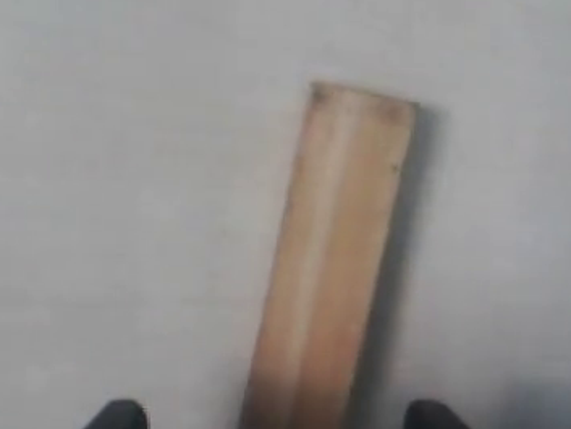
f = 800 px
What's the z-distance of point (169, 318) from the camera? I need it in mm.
~144 millimetres.
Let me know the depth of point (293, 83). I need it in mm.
~139 millimetres.
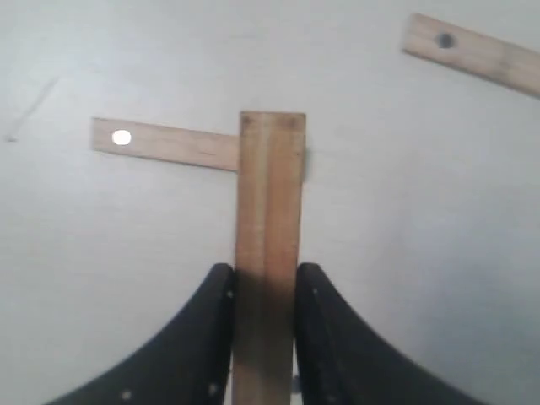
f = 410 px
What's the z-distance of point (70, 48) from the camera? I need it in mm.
~229 millimetres.
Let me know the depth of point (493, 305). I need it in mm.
~196 millimetres.
